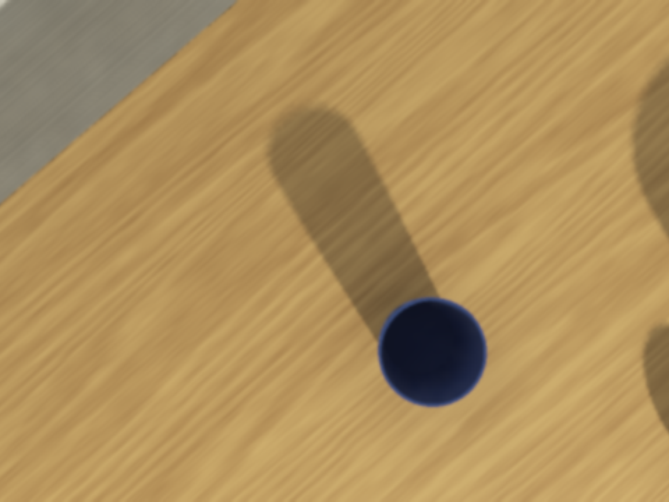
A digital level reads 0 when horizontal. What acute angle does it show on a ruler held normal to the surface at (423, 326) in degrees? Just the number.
90
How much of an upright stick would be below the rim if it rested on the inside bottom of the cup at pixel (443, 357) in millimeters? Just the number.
59
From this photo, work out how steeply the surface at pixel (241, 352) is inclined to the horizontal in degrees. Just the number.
0
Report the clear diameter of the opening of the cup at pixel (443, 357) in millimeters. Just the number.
48
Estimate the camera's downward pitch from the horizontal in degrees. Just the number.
87
